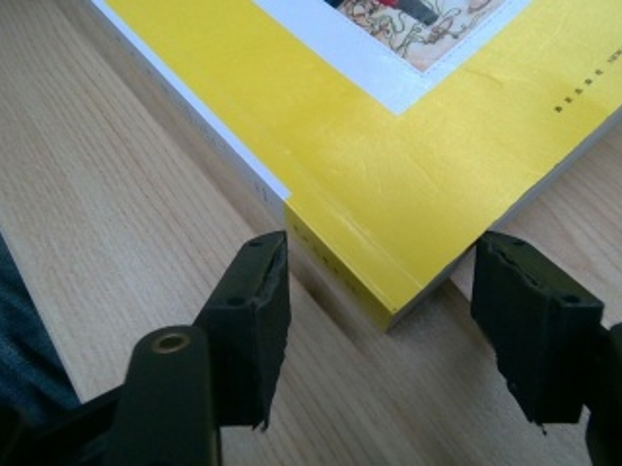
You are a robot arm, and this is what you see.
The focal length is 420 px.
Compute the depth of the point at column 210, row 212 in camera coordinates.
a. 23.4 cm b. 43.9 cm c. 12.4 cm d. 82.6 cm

c. 12.4 cm

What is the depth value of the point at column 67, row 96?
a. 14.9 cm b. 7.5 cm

a. 14.9 cm

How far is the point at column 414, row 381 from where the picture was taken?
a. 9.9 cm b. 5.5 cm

a. 9.9 cm

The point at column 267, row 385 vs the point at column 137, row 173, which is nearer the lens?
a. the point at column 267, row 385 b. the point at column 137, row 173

a. the point at column 267, row 385

